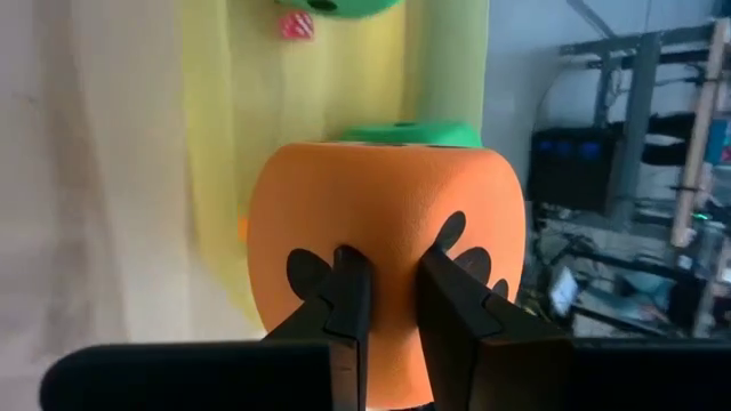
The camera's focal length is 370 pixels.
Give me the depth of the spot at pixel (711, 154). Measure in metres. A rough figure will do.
2.04

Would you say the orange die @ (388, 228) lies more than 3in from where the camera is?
yep

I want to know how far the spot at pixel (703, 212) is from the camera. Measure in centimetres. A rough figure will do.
217

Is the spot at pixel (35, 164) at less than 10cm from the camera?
nope

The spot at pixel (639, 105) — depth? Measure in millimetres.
2192

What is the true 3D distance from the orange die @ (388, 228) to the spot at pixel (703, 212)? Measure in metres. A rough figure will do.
2.88

